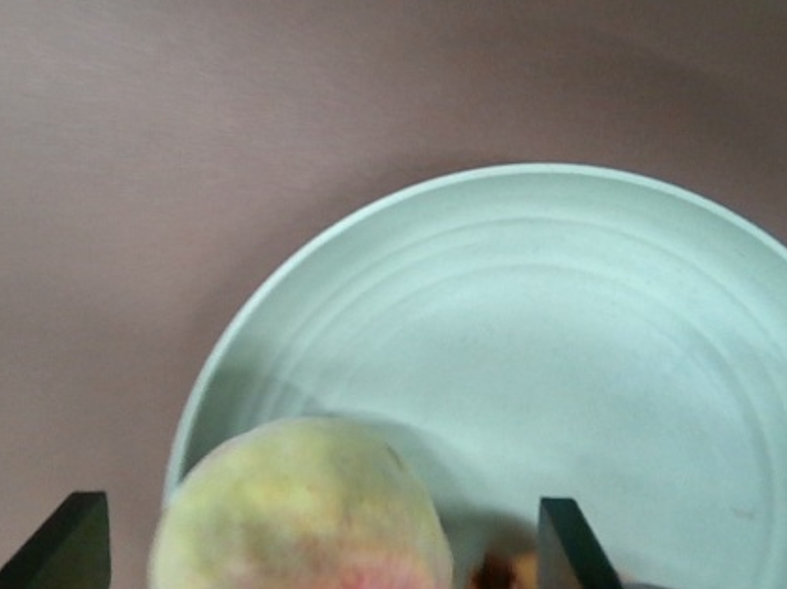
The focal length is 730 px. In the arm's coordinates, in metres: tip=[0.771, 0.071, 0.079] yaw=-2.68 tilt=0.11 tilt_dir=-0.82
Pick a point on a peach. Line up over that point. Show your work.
Peach: pixel (304, 556)
Spot straight below the gripper: (341, 461)
Gap right in the picture: about -0.010 m
Gap up in the picture: about -0.020 m
Picture right, in the arm's axes = (cos(yaw), sin(yaw)) = (cos(-2.68), sin(-2.68)) = (-0.895, -0.445)
Picture up, in the arm's axes = (-sin(yaw), cos(yaw)) = (0.445, -0.895)
Move = gap right * picture right + gap up * picture up = -0.010 * (-0.895, -0.445) + (-0.020) * (0.445, -0.895) = (0.000, 0.022) m
Goal = tip + move = (0.771, 0.071) + (0.000, 0.022) = (0.771, 0.093) m
Distance to move = sqrt(0.000^2 + 0.022^2) = 0.022 m
Lined up before the move (within 0.02 m)? 0.022 >= 0.02, so no
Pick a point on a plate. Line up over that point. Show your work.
Plate: pixel (584, 334)
Spot straight below the gripper: (341, 461)
Gap right in the picture: about 0.077 m
Gap up in the picture: about 0.029 m
Picture right, in the arm's axes = (cos(yaw), sin(yaw)) = (cos(-2.68), sin(-2.68)) = (-0.895, -0.445)
Picture up, in the arm's axes = (-sin(yaw), cos(yaw)) = (0.445, -0.895)
Move = gap right * picture right + gap up * picture up = 0.077 * (-0.895, -0.445) + 0.029 * (0.445, -0.895) = (-0.056, -0.060) m
Goal = tip + move = (0.771, 0.071) + (-0.056, -0.060) = (0.715, 0.011) m
Distance to move = sqrt((-0.056)^2 + (-0.060)^2) = 0.082 m
Lined up before the move (within 0.02 m)? 0.082 >= 0.02, so no
